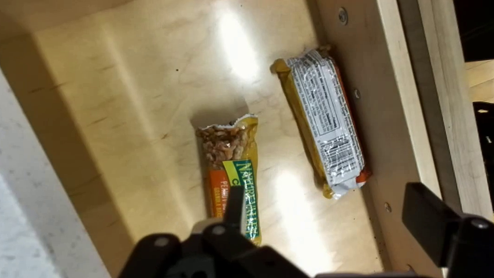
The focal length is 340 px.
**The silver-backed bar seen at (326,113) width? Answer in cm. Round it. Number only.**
4

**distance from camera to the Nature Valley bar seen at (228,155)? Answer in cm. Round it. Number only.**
26

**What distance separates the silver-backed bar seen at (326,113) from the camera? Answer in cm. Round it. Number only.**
27

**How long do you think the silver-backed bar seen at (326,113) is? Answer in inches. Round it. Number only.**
5

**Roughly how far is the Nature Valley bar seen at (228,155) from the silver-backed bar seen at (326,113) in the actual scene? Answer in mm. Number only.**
85

